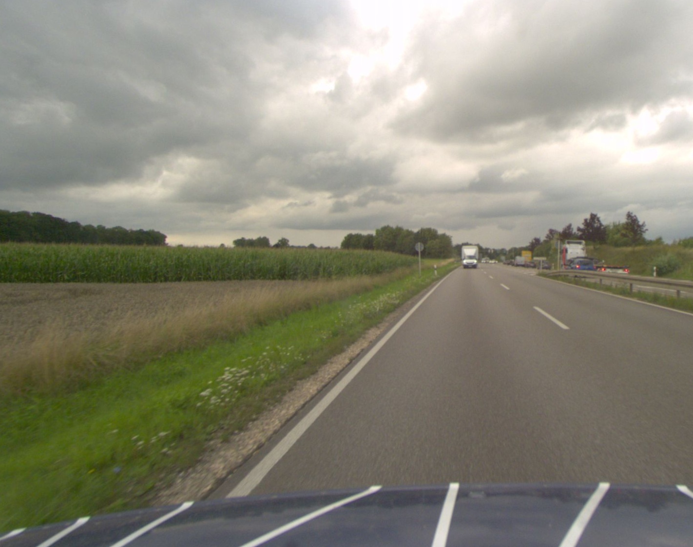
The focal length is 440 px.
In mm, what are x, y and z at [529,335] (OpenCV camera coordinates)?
(3835, 1302, 8623)

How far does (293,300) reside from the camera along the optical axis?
1471 centimetres

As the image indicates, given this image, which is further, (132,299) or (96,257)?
(96,257)

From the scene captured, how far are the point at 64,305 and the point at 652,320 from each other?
54.6ft

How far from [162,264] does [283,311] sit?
16.7 m

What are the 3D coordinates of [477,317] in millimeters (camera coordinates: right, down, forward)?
(3587, 1200, 11463)

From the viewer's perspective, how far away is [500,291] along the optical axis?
19.6 metres

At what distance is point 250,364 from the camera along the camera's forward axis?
25.1 ft

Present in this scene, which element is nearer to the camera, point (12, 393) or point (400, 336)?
point (12, 393)

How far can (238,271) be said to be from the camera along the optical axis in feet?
91.8

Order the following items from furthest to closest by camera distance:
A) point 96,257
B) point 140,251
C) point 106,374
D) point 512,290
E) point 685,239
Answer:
point 685,239 → point 140,251 → point 96,257 → point 512,290 → point 106,374

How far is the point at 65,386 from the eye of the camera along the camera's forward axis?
282 inches

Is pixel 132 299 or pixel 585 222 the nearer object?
pixel 132 299

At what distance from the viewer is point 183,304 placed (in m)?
14.5

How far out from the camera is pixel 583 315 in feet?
36.4

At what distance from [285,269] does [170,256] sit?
6461mm

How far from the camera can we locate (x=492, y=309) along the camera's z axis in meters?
13.1

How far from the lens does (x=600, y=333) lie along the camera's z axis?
8354 mm

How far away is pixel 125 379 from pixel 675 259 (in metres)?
43.3

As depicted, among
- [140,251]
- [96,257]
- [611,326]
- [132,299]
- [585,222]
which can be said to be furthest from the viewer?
[585,222]

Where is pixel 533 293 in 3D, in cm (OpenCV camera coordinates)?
(812, 90, 1781)

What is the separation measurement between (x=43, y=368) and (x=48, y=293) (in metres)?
16.4

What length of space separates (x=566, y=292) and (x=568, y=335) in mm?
10918
